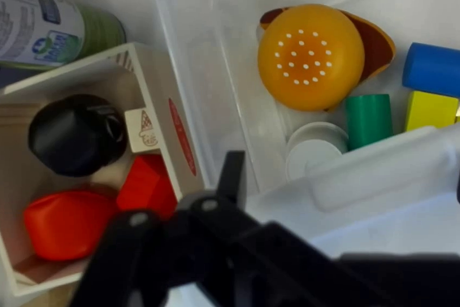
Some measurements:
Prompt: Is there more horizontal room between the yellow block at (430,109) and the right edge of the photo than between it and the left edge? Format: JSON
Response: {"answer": "no"}

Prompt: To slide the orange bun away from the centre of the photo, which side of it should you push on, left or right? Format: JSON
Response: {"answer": "left"}

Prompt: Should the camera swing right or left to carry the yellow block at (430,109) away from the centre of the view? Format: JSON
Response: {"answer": "left"}

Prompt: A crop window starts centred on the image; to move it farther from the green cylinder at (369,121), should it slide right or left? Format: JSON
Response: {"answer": "left"}

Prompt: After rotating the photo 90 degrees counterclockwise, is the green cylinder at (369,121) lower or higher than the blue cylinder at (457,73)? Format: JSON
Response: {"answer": "lower"}

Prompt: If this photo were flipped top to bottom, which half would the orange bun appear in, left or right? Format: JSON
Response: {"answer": "right"}

